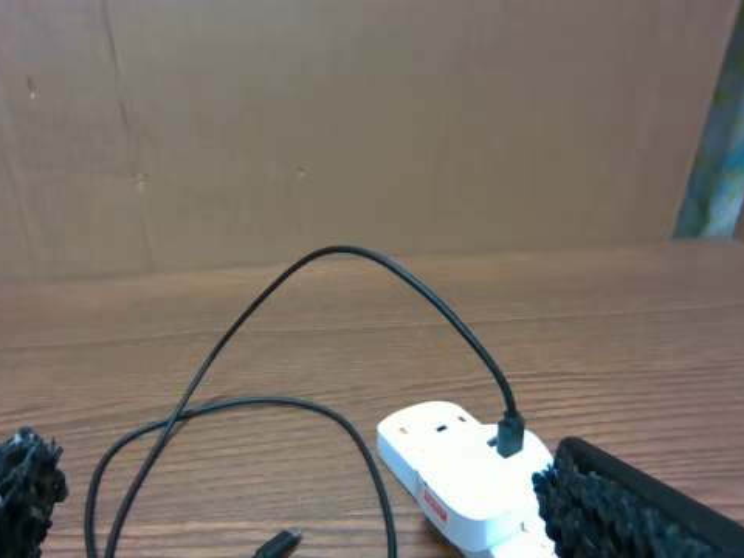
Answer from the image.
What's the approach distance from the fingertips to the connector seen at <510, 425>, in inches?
5.1in forward.
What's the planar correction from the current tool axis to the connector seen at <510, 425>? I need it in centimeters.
Move 10.1cm to the right and 10.3cm down.
